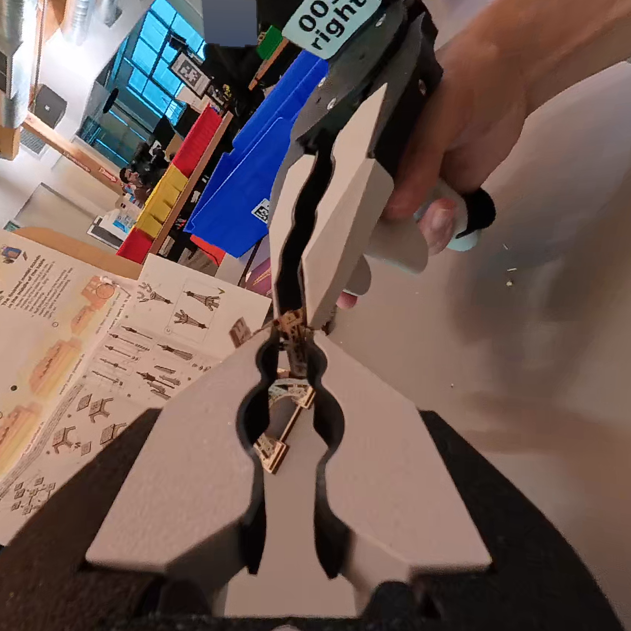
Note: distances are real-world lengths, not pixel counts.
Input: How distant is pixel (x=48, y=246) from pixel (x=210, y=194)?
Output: 31.7 cm
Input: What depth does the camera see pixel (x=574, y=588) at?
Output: 5.8 cm
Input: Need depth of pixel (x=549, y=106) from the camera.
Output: 29.9 cm
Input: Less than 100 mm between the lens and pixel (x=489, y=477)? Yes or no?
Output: Yes
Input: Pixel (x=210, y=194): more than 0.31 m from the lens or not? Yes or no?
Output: Yes
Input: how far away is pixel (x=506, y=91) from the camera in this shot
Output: 21.5 cm
